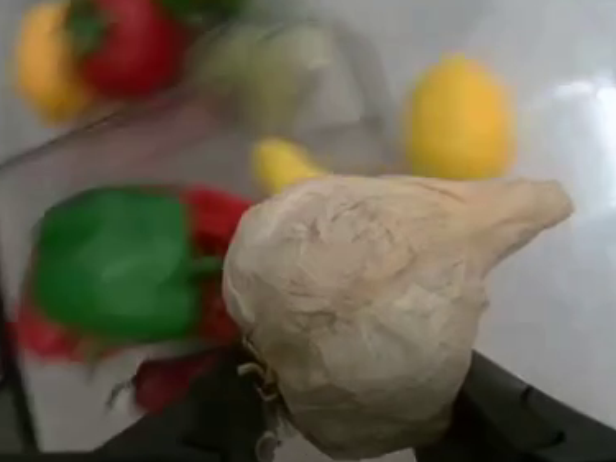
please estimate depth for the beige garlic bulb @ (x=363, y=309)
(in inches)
Somewhere near 3.0 inches.
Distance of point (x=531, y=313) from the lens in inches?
About 10.5 inches.
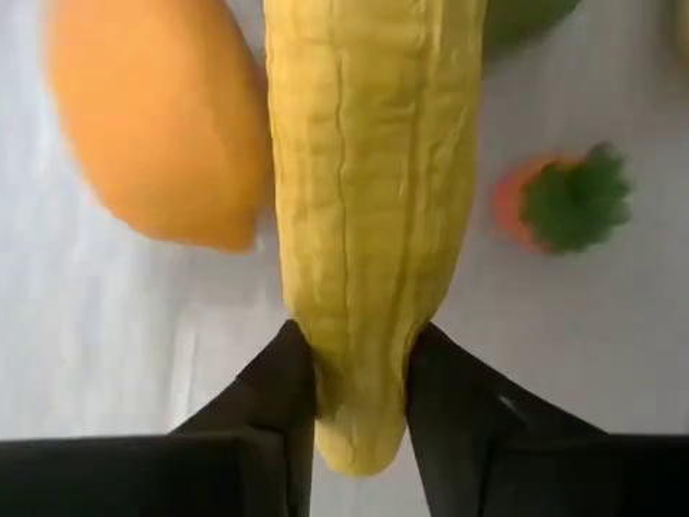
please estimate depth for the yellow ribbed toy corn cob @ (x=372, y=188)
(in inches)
Somewhere near 3.1 inches.
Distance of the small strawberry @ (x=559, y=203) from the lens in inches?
About 5.3 inches.
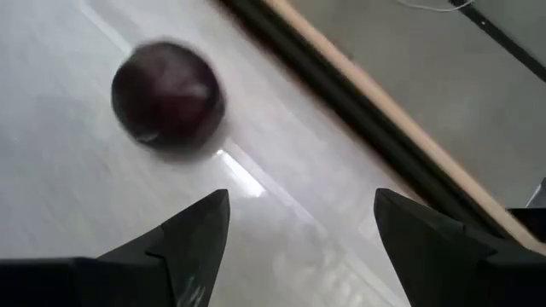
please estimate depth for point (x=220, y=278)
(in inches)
Somewhere near 7.7 inches.
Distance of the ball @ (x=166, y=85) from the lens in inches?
About 6.4 inches.
